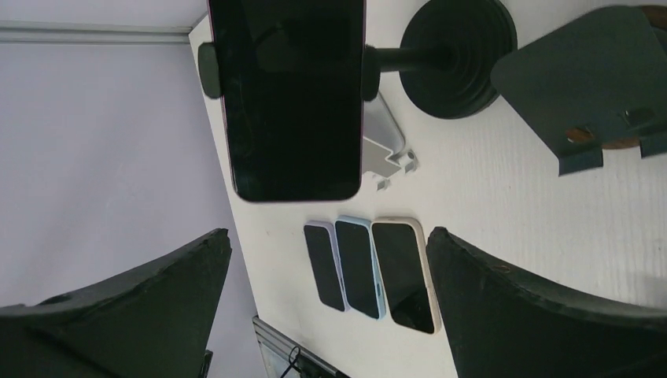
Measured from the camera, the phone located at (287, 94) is 16.8 centimeters away.
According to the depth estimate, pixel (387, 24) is 35.4 centimeters from the camera.
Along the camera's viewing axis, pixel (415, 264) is 41.7 centimeters out.
